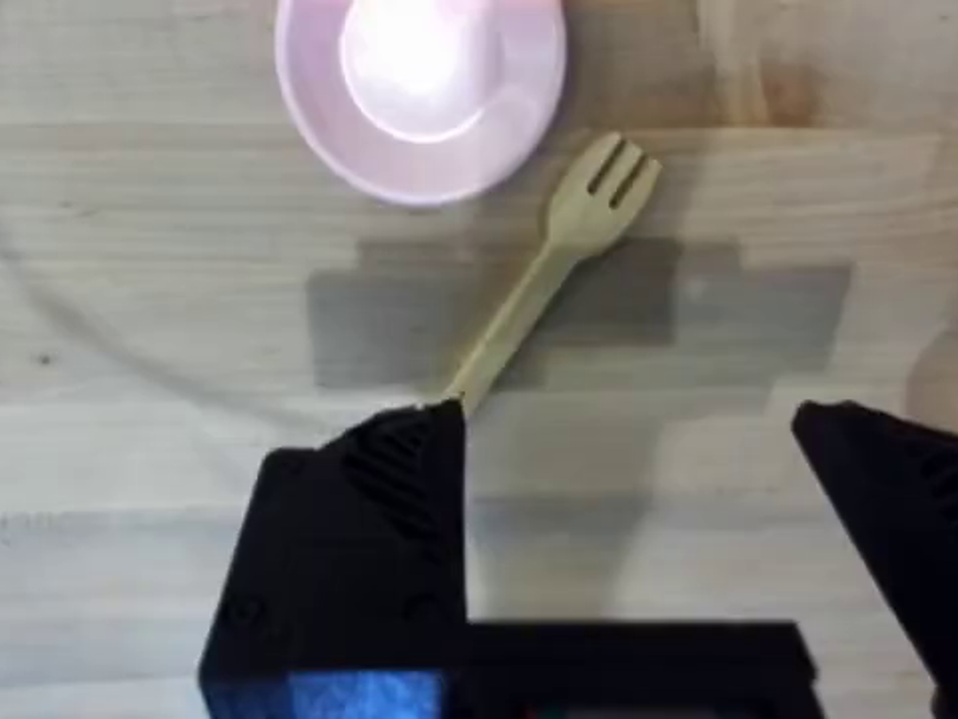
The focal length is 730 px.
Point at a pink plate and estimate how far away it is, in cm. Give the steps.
Location: (422, 78)
Endpoints: (286, 102), (555, 102)
Apparent size = 555 − 286 = 269 px
Actual size ≈ 7.6 cm
Distance = focal length × actual size / apparent size = 730 × 7.6 / 269 = 20.6 cm
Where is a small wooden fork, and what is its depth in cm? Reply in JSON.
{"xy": [613, 176], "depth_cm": 22.8}
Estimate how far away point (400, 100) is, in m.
0.209
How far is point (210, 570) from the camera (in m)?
0.290
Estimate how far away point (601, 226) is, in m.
0.235
